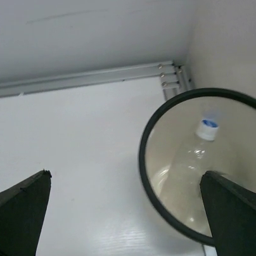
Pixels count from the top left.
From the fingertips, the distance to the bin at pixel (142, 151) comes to 14.3 centimeters.
